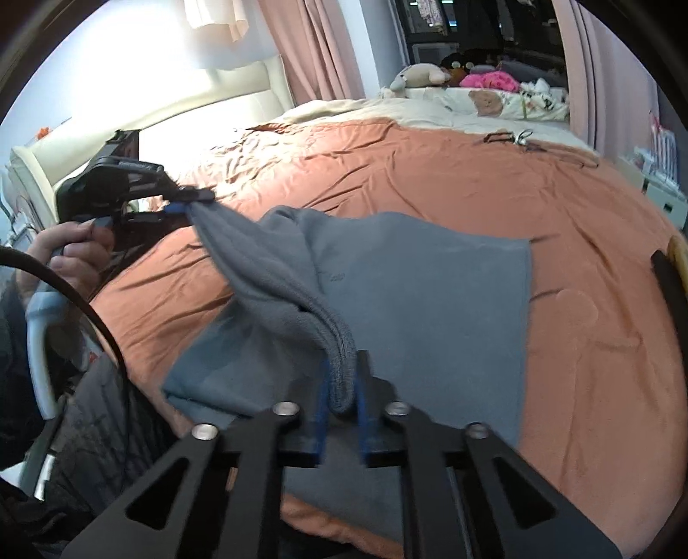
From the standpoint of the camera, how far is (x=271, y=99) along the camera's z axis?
59.03 inches

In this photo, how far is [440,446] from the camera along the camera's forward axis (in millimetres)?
64

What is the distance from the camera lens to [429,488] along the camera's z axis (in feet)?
0.157

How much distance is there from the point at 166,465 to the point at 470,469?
8.0cm

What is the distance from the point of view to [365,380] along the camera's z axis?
0.099 m

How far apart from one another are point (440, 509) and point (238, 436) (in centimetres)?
5.7

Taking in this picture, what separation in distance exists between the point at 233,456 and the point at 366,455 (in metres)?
0.037

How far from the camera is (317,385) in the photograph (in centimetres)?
9.5

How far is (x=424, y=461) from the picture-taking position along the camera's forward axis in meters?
0.057

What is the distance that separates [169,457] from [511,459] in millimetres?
92

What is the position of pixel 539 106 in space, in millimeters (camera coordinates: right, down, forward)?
(1156, -1080, 1024)

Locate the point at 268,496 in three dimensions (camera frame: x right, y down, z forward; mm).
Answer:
(-17, 47, 47)

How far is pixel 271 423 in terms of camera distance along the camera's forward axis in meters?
0.072

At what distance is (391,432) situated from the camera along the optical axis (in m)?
0.074
